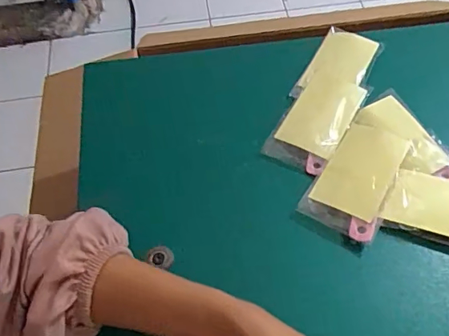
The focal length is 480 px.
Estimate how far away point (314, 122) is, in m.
0.475
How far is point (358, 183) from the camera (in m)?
0.431
